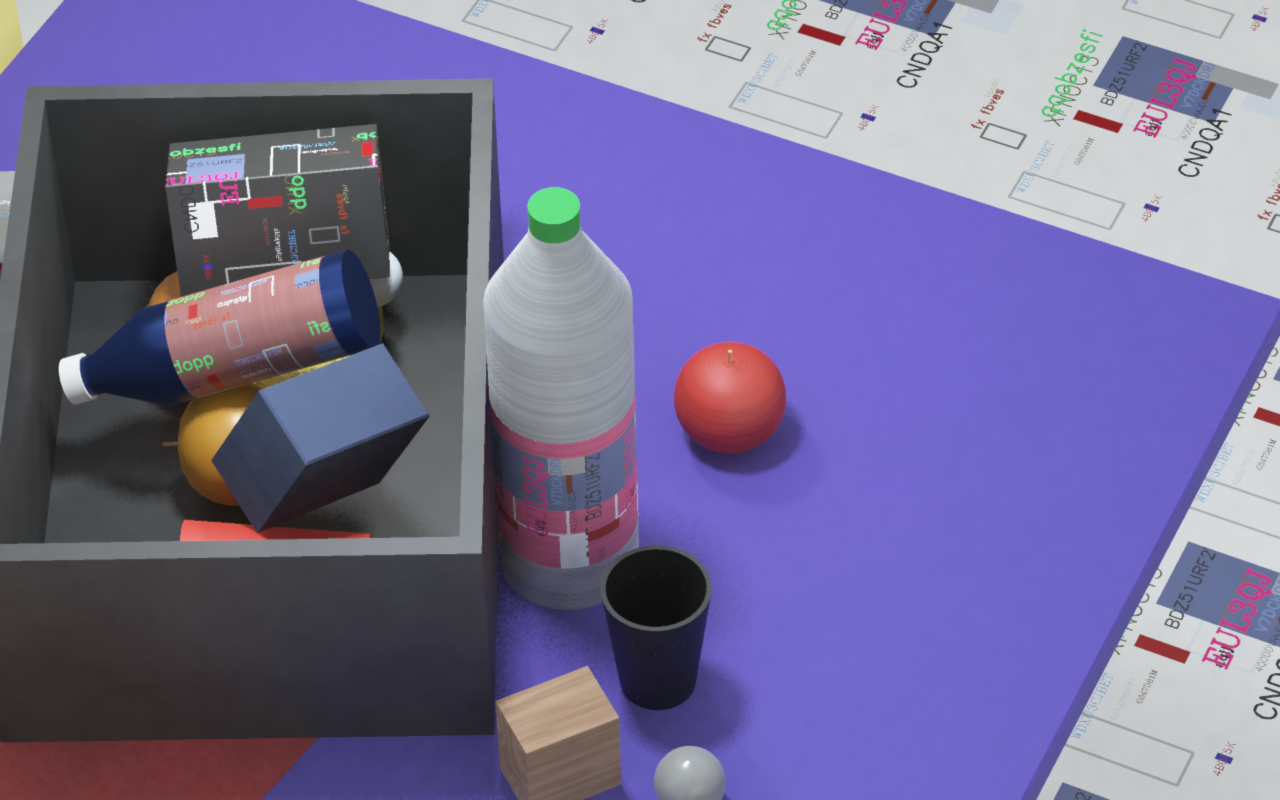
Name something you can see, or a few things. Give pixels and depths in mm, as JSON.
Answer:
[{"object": "bottle", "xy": [233, 335], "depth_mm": 2561}, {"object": "ball", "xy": [689, 775], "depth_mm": 2449}]

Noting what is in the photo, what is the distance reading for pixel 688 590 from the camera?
2.516 meters

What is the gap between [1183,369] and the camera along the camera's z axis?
8.915 ft

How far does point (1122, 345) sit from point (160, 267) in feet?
2.103

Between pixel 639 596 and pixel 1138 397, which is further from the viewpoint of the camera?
pixel 1138 397

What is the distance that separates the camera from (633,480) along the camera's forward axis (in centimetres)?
254.5

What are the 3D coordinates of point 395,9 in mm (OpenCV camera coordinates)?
(-252, -403, 4290)

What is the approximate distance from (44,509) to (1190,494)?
0.730 m

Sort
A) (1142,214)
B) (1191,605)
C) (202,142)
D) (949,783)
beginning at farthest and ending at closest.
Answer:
(1142,214)
(1191,605)
(202,142)
(949,783)

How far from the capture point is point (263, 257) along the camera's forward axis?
8.638ft

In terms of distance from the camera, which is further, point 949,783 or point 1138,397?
point 1138,397

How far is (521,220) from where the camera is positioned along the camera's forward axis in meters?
2.821

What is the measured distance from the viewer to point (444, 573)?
241.0 cm

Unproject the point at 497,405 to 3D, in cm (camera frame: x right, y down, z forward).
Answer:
(-8.5, 0.3, 248.1)

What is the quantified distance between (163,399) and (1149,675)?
1.346 m

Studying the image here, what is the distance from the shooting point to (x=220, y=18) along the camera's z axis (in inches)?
116.66

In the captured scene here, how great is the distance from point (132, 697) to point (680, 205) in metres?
0.565

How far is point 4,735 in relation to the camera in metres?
2.519
